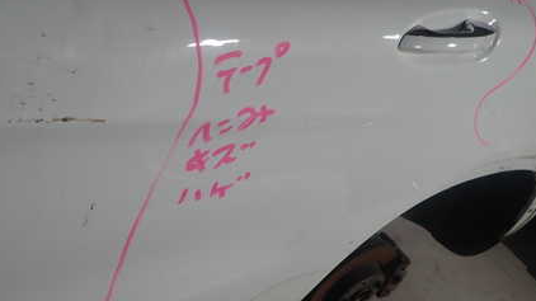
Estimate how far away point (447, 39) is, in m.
0.716
